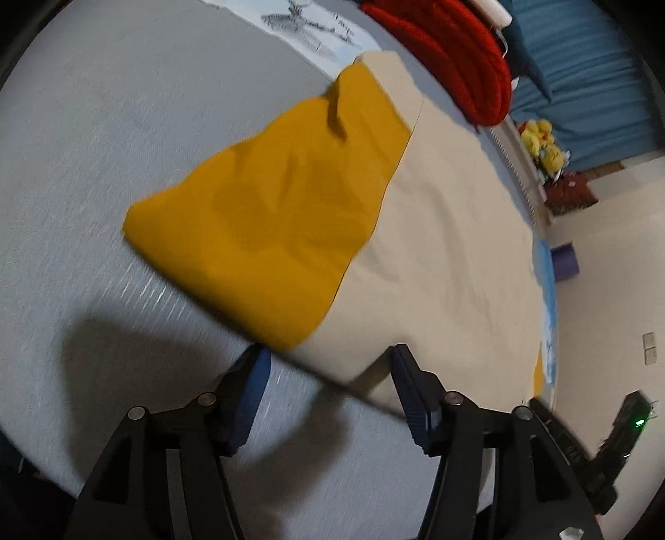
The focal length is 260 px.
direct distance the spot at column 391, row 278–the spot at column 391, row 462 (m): 0.134
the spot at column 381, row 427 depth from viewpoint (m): 0.151
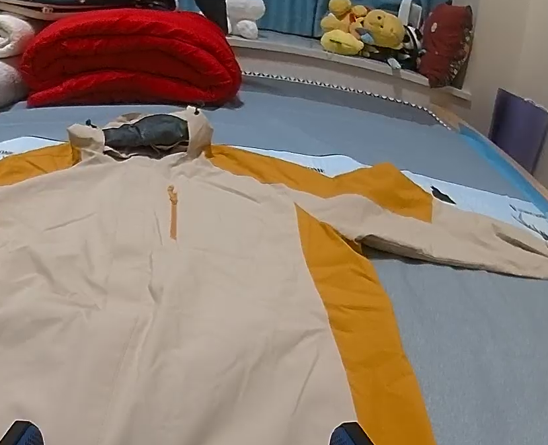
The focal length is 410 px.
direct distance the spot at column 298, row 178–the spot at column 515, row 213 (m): 0.532
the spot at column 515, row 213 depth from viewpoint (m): 0.822
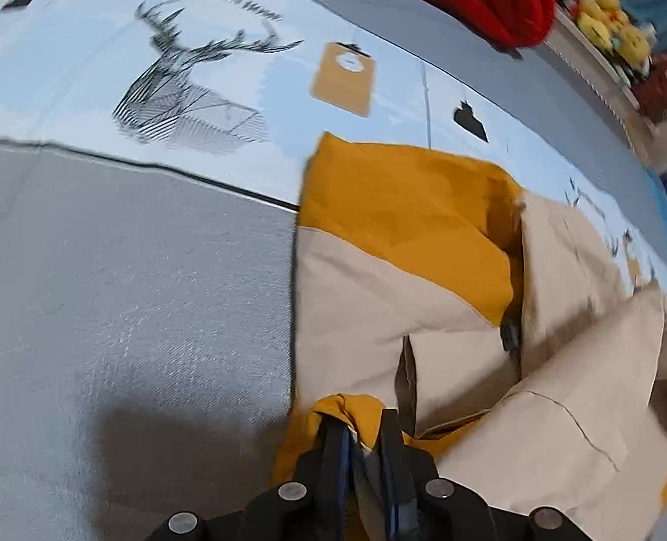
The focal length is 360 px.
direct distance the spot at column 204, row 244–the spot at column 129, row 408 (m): 0.100
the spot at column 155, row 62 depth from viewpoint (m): 0.231
